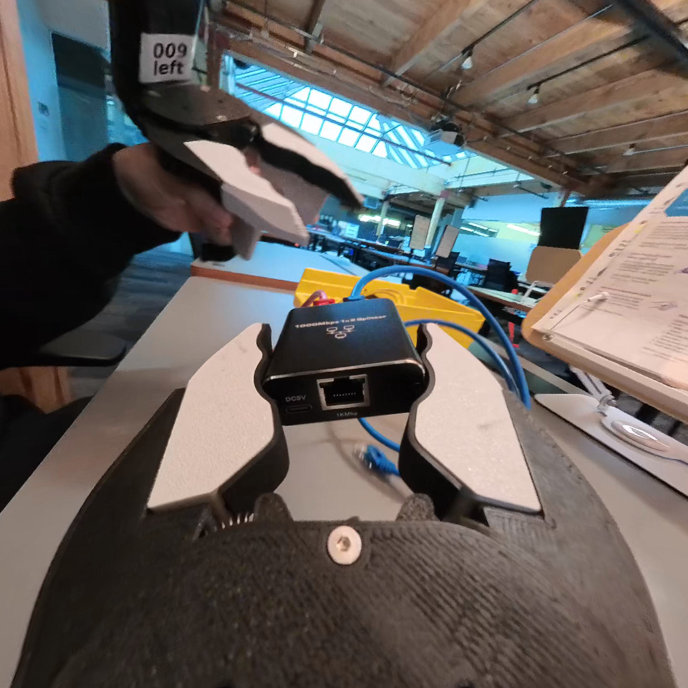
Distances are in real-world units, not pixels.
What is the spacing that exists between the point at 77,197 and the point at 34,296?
4.03 inches

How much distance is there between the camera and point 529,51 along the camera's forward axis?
11.640ft

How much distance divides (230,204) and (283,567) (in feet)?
0.590

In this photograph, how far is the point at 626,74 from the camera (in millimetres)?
3567

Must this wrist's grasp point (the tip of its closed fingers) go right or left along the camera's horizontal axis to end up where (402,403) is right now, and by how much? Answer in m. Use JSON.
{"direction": "right", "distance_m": 0.019}

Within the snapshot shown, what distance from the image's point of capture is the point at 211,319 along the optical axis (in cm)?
48.6

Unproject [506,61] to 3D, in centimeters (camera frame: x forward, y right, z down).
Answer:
(382.3, 215.2, -374.7)

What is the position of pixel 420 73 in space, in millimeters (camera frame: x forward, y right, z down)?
(4460, 1188, -4183)

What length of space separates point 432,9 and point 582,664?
5.141 meters

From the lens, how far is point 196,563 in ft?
0.156

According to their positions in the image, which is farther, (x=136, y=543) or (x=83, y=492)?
(x=83, y=492)

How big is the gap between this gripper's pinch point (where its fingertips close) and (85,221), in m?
0.246

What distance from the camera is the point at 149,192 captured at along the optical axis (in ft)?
0.712

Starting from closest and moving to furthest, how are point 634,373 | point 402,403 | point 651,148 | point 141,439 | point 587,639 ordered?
1. point 587,639
2. point 141,439
3. point 402,403
4. point 634,373
5. point 651,148

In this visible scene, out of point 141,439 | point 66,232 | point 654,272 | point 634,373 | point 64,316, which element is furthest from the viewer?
point 654,272

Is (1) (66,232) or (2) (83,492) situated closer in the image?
(2) (83,492)

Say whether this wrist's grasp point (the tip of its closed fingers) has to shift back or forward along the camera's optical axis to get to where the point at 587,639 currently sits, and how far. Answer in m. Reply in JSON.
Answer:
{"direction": "back", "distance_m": 0.104}

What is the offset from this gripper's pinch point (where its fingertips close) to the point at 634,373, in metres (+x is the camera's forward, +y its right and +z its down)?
(0.174, 0.320, 0.041)

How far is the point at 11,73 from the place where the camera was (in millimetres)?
555

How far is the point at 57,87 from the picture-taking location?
3.772 m

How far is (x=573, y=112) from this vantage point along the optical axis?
4215mm

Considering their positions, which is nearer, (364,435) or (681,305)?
(364,435)

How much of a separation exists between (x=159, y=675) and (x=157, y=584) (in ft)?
0.036

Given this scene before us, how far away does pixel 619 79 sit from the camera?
3.673 m

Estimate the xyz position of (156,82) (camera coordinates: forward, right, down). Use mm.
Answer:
(191, -124, -173)

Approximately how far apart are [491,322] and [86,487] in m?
0.327

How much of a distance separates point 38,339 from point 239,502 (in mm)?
373
